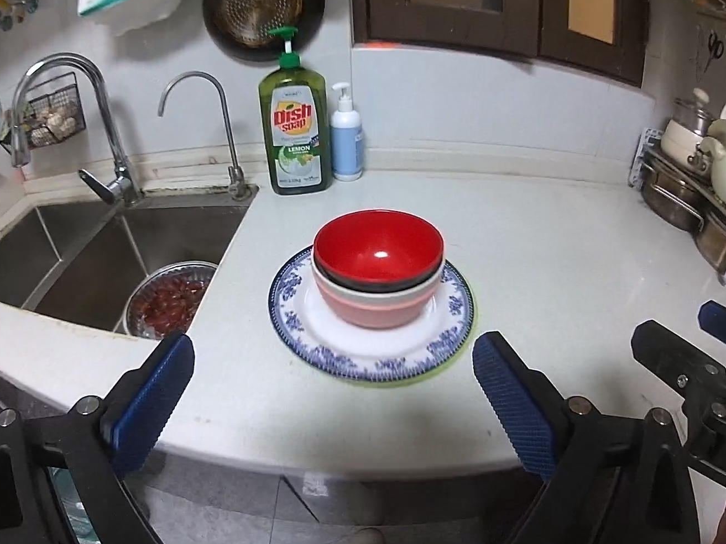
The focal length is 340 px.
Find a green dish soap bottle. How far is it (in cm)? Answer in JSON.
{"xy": [292, 92], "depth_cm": 50.3}
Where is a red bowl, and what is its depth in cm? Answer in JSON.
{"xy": [375, 252], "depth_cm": 37.5}
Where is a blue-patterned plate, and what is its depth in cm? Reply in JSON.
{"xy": [341, 349], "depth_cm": 31.2}
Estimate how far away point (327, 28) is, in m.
0.541
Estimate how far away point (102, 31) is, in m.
0.530
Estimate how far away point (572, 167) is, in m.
0.631
